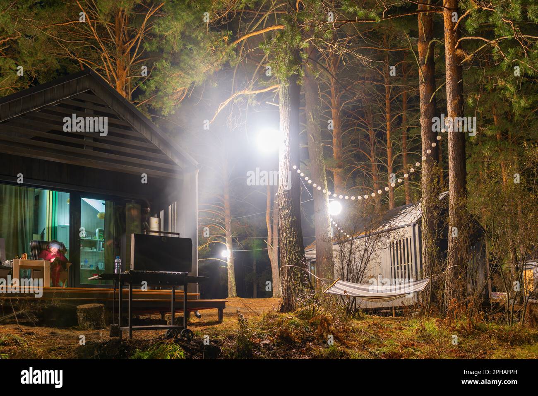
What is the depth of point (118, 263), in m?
8.164
